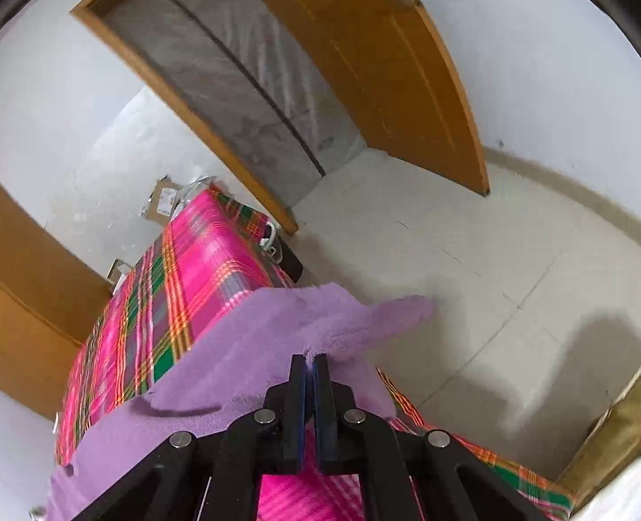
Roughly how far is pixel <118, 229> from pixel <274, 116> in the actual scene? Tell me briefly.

~1148 millimetres

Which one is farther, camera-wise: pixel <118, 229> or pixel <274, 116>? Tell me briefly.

pixel <274, 116>

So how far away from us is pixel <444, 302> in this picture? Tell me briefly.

It's 860 millimetres away.

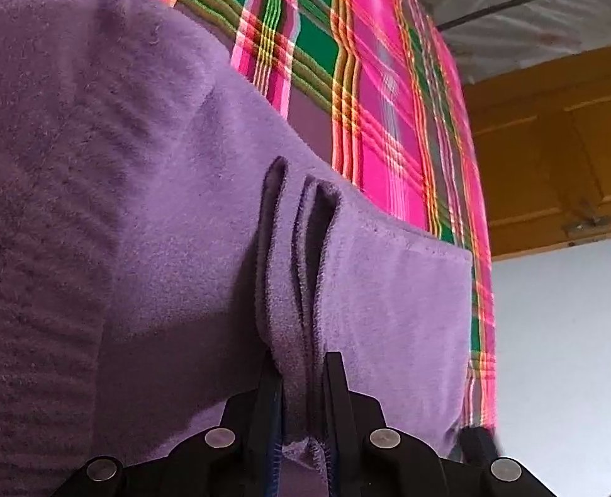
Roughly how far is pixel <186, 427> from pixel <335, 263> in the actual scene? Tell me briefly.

~80 millimetres

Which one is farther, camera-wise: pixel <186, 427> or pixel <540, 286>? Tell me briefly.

pixel <540, 286>

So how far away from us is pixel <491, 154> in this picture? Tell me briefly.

It's 1544 millimetres away.

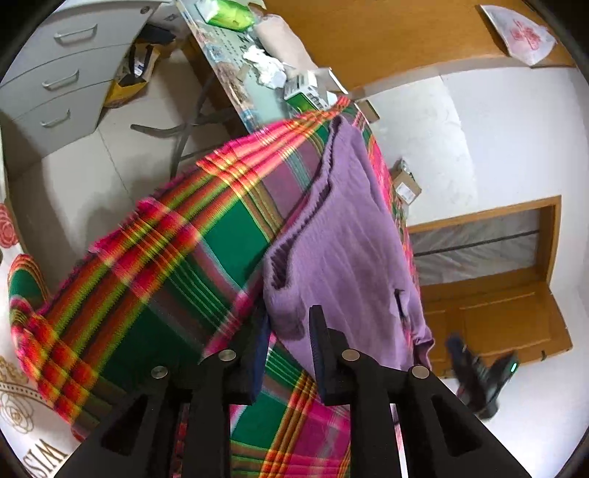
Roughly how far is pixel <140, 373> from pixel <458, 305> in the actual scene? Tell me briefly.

~2206 millimetres

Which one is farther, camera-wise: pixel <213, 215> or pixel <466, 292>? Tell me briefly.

pixel <466, 292>

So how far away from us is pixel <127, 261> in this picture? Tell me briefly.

It's 76 millimetres away.

